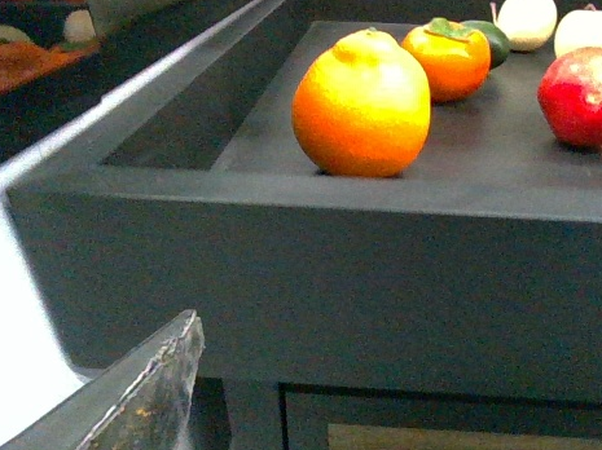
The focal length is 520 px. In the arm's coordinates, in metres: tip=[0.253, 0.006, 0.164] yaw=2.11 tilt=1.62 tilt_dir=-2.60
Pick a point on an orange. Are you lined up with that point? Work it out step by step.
Orange: pixel (361, 102)
Going straight down, the gripper lands at: (398, 407)
Offset right in the image ≈ -0.008 m
Offset up in the image ≈ 0.203 m
Image right, in the arm's axes = (cos(yaw), sin(yaw)) = (cos(2.11), sin(2.11)) = (-0.513, 0.858)
Image up, in the arm's axes = (-sin(yaw), cos(yaw)) = (-0.858, -0.513)
Move = offset right × image right + offset up × image up = -0.008 × (-0.513, 0.858) + 0.203 × (-0.858, -0.513) = (-0.170, -0.111) m
New position = tip + move = (0.253, 0.006) + (-0.170, -0.111) = (0.083, -0.105) m
Distance to move = √((-0.170)² + (-0.111)²) = 0.203 m
Lined up (within 0.02 m)? 0.203 ≥ 0.02, so no
